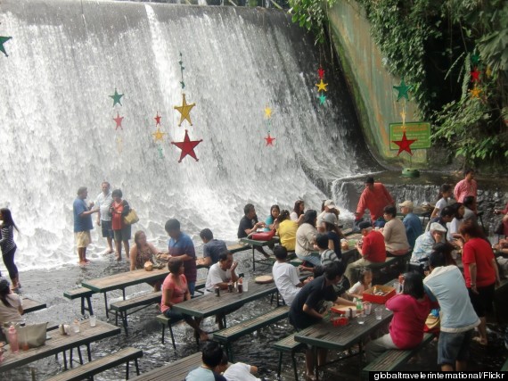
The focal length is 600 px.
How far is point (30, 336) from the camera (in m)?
5.875
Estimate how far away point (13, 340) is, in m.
5.770
